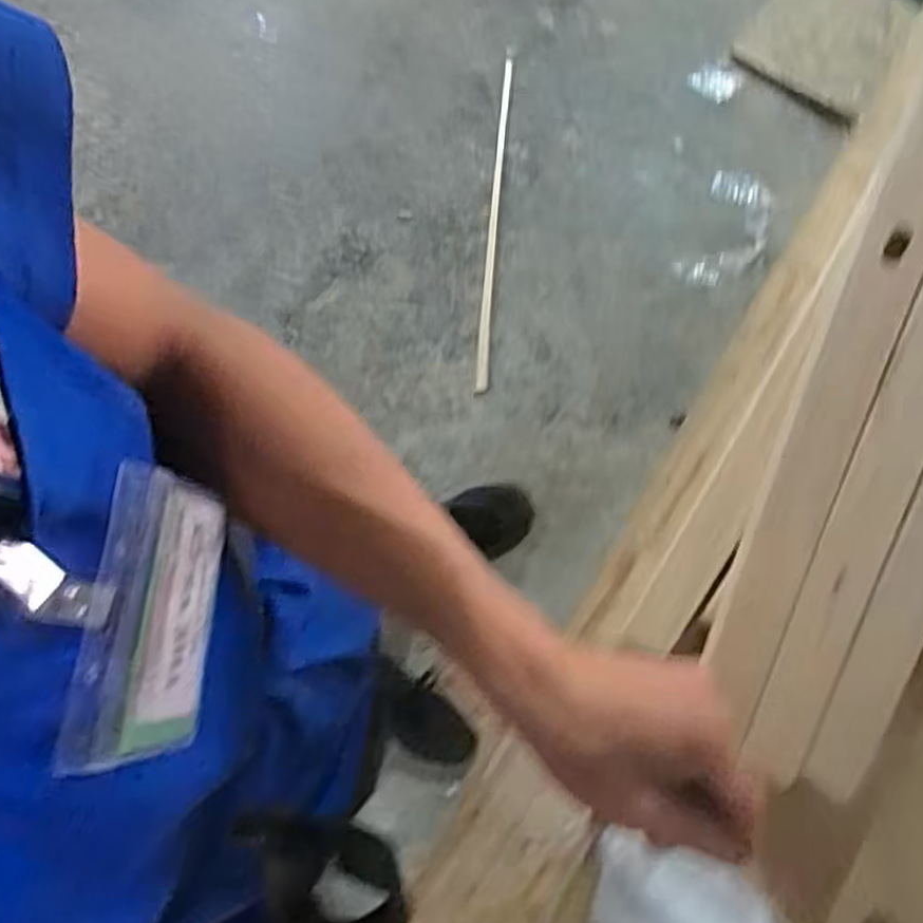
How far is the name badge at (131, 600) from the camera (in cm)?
30.6
